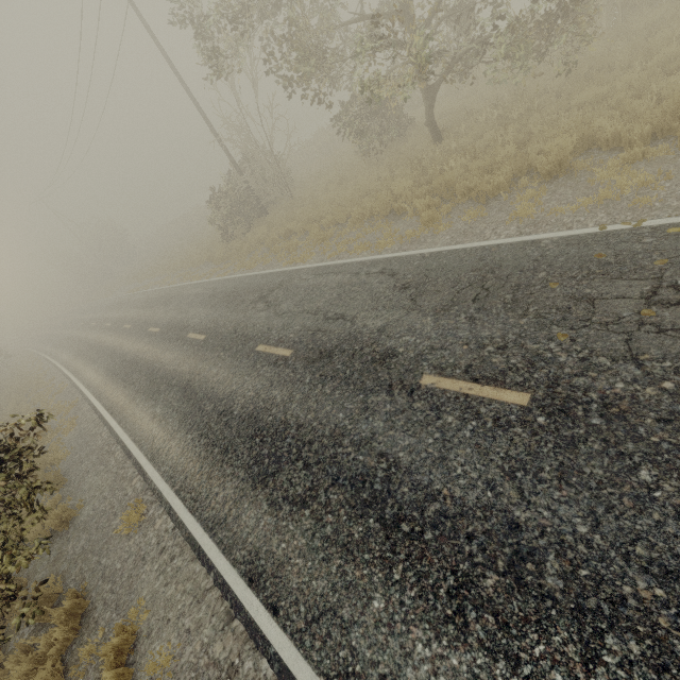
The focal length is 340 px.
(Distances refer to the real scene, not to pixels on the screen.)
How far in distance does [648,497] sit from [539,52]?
1254 centimetres

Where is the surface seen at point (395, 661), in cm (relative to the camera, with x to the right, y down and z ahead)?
(51, 293, 310)

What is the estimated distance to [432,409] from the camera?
4695 mm

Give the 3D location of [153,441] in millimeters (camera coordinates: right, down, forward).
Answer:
(-4597, 2502, 8383)

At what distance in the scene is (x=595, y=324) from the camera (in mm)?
4340

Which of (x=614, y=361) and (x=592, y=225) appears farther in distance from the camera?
(x=592, y=225)

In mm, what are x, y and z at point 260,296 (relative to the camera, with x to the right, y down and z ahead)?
(-2657, -1445, 11414)

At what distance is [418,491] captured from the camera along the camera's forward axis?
4.02m

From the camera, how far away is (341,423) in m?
5.41

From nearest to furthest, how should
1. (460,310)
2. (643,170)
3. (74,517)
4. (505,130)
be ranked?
(460,310), (643,170), (74,517), (505,130)

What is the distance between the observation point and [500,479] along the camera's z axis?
364 cm

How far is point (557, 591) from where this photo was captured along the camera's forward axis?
2.84m

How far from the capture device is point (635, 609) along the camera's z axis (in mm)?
2549

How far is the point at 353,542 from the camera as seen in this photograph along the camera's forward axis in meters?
4.04

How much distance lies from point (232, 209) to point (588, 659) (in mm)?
21353

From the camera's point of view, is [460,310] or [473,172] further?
[473,172]

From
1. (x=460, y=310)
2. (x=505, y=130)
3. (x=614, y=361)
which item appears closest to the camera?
(x=614, y=361)

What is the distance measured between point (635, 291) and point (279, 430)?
223 inches

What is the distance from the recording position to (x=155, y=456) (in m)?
7.86

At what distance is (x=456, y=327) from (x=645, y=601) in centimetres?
375

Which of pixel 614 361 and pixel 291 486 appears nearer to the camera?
pixel 614 361
